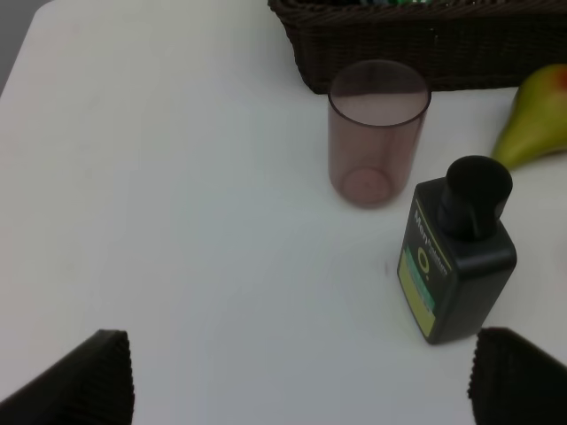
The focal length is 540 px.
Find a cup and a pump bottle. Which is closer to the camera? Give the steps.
Cup: pixel (376, 129), depth ~ 33.4 cm
Pump bottle: pixel (456, 265), depth ~ 26.9 cm
Comparison: 26.9 < 33.4
Closer to the camera: pump bottle
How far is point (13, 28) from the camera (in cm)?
67.9
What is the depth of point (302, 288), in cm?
37.6
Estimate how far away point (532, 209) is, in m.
0.41
